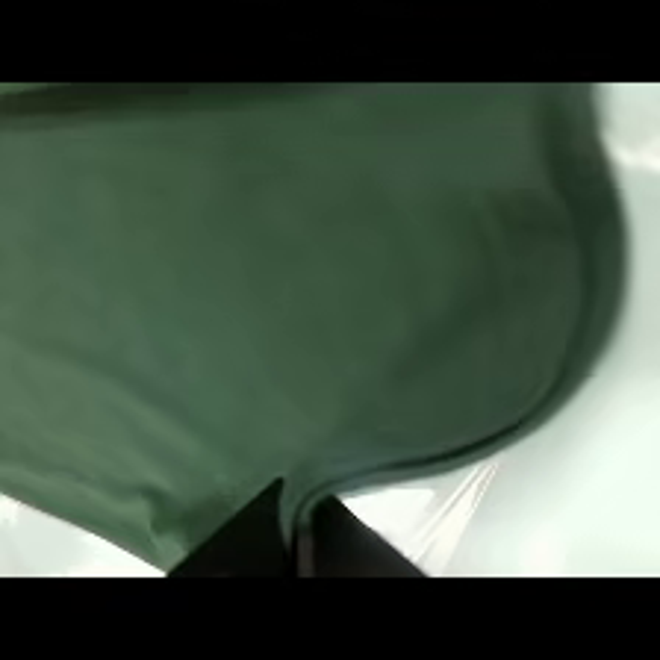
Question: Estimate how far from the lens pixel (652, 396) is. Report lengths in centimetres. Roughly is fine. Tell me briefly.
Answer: Pixel (652, 396) is at a depth of 16 centimetres.

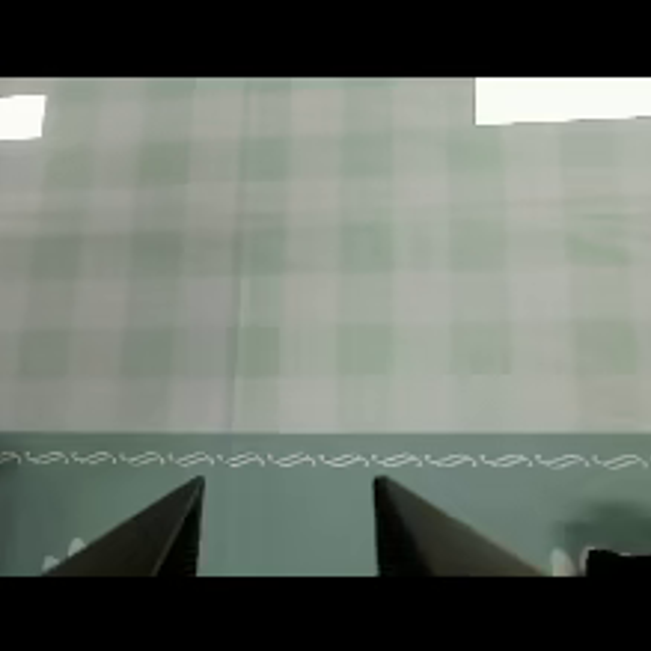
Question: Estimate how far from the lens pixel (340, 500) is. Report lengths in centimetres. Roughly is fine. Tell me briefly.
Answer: Pixel (340, 500) is at a depth of 45 centimetres.

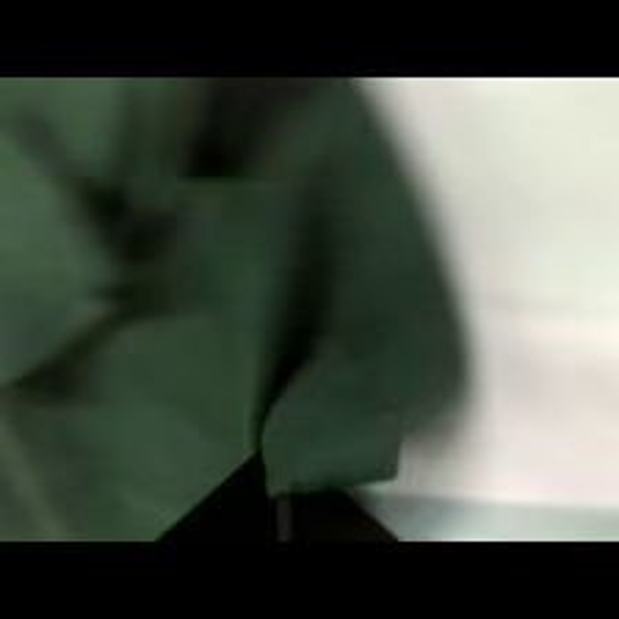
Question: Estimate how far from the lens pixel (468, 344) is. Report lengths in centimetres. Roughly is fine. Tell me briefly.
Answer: Pixel (468, 344) is at a depth of 15 centimetres.

